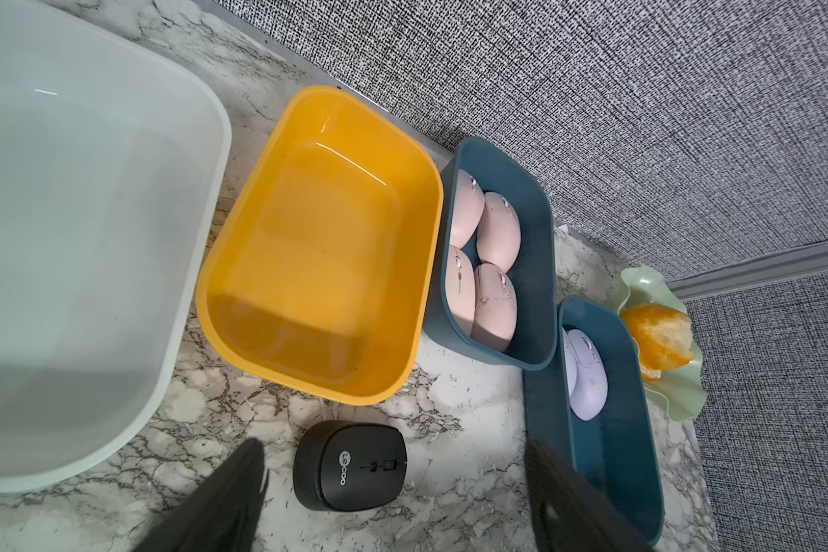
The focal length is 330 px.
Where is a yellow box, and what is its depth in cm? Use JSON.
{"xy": [326, 273], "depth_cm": 30.7}
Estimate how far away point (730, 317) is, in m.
0.629
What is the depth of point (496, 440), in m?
0.354
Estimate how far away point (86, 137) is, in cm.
24.1
